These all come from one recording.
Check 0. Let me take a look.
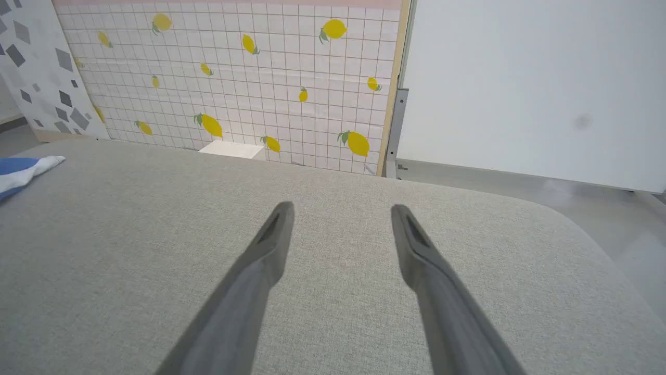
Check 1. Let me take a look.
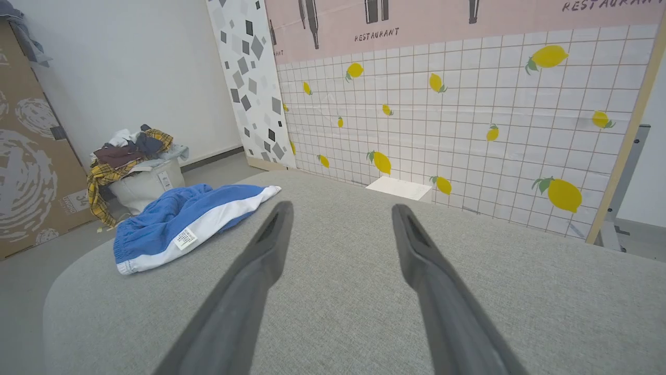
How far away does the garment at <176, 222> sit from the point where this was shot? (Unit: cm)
38.4 cm.
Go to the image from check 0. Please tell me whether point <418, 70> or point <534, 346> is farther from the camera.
Point <418, 70>.
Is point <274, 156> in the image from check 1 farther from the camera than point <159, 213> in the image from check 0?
Yes.
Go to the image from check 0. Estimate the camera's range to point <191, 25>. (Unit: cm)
82.8 cm.
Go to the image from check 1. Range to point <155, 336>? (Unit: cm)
26.8 cm.
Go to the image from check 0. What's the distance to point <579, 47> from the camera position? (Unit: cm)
78.9 cm.
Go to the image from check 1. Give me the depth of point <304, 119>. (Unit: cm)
125.8 cm.
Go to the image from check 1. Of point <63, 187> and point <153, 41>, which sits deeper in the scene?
Point <153, 41>.
